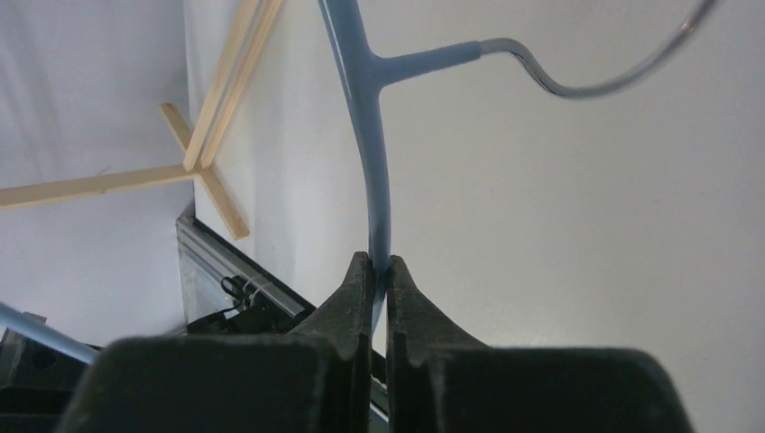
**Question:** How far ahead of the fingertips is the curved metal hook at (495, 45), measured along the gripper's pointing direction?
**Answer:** 8.4in

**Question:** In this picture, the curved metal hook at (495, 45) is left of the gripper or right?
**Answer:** right

